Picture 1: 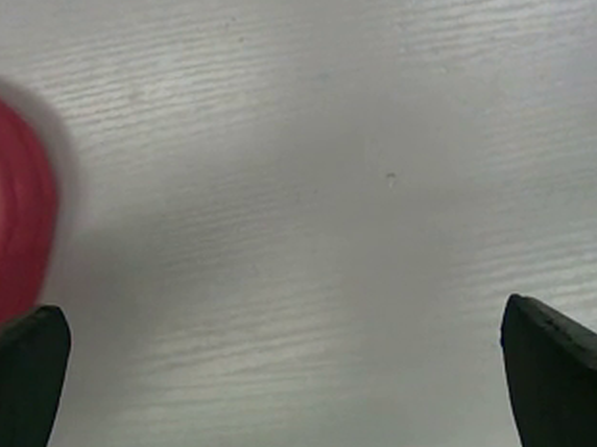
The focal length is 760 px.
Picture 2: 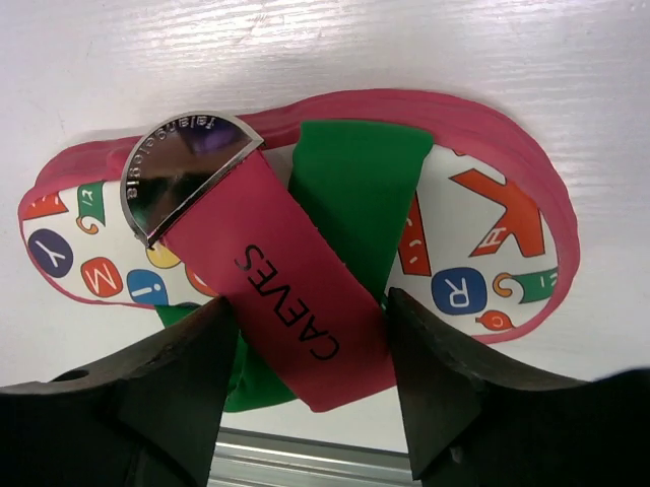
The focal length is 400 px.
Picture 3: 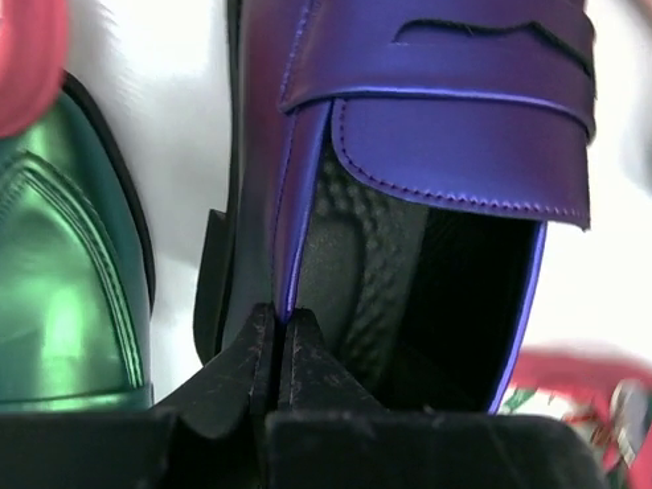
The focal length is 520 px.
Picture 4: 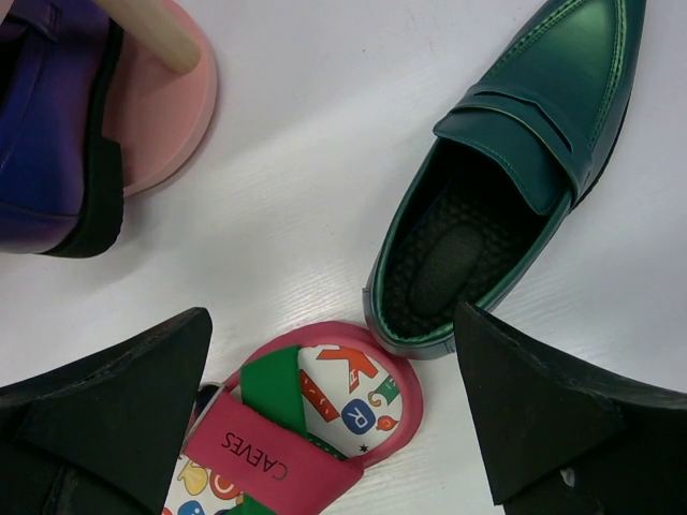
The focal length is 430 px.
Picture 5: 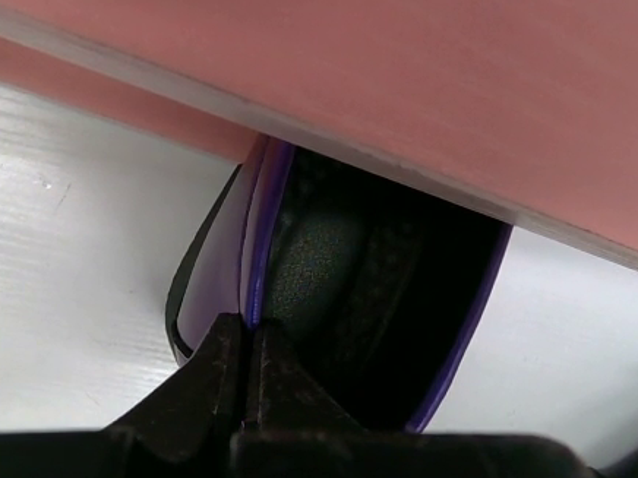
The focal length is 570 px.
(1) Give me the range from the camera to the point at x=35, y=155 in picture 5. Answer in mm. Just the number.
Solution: 219
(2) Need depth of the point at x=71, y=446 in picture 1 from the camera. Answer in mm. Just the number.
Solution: 320
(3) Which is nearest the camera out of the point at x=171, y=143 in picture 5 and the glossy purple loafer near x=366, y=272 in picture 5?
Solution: glossy purple loafer near x=366, y=272 in picture 5
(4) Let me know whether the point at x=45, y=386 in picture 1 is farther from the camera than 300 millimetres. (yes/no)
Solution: no
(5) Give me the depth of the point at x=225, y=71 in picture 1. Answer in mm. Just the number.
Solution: 286
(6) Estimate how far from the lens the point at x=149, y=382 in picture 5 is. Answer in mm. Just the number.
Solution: 249
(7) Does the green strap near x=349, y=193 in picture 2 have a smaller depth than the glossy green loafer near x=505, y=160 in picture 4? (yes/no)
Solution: yes
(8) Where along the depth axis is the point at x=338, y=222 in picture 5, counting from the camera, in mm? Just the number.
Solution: 167
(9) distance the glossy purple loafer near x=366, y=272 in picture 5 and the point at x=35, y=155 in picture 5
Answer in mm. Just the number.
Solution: 142
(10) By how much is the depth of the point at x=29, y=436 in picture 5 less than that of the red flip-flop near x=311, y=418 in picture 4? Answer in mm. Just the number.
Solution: 259
